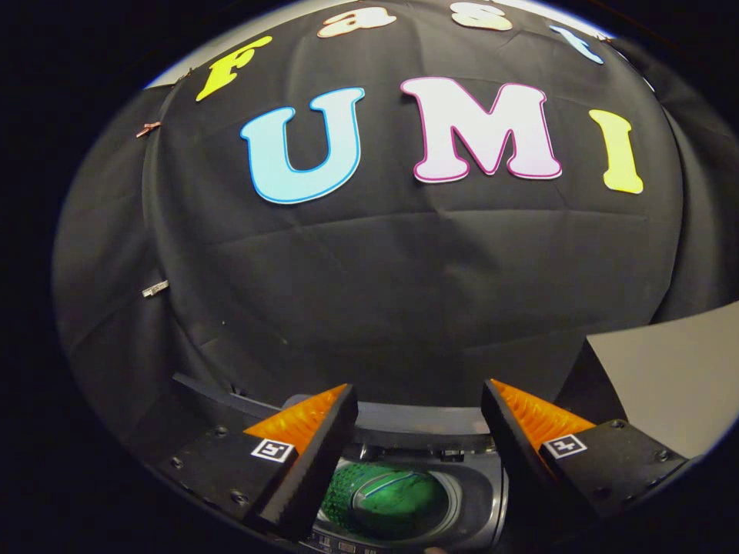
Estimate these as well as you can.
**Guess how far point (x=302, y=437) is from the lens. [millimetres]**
About 85 mm

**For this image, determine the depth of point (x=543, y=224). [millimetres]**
About 465 mm

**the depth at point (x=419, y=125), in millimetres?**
About 437 mm

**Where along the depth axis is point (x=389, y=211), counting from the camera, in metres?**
About 0.521 m

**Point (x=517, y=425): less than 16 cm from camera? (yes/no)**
Yes

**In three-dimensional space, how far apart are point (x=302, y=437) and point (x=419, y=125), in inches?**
About 22.9 in

